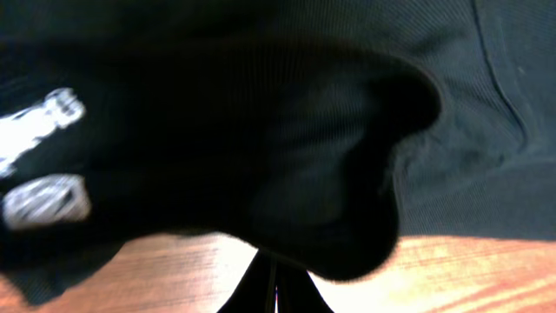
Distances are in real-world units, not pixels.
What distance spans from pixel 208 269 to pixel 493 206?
0.422 feet

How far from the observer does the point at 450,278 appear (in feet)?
0.467

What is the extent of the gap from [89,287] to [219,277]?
0.054 meters

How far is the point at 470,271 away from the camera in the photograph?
0.143 m

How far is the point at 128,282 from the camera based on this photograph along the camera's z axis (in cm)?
11.9

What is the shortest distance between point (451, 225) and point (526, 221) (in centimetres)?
4.0

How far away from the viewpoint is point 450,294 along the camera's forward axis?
0.479 ft

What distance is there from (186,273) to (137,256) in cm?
2.1

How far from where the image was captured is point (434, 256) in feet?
0.448

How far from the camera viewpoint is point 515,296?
153 millimetres

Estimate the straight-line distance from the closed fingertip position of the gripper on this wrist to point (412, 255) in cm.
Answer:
7.6

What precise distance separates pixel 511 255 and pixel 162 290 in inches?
6.72

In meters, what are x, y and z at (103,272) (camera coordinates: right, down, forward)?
(-0.073, 0.048, 0.116)

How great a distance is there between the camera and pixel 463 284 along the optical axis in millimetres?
145

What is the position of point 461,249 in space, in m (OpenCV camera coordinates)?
(0.089, 0.045, 0.137)

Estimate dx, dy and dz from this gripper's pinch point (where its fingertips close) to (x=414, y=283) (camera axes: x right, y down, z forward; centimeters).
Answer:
(6.9, 3.0, 4.5)

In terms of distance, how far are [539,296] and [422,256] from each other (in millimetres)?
82

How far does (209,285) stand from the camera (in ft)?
0.408

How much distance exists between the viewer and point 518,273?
5.80 inches

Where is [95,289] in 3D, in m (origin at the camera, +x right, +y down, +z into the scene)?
(-0.078, 0.055, 0.118)
